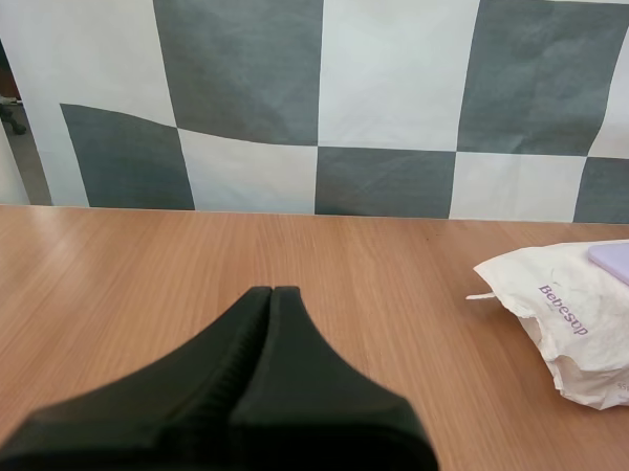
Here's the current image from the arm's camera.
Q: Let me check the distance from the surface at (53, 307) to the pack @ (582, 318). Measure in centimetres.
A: 38.8 cm
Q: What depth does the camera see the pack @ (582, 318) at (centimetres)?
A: 26.9 cm
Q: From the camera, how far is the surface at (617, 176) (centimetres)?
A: 45.9 cm
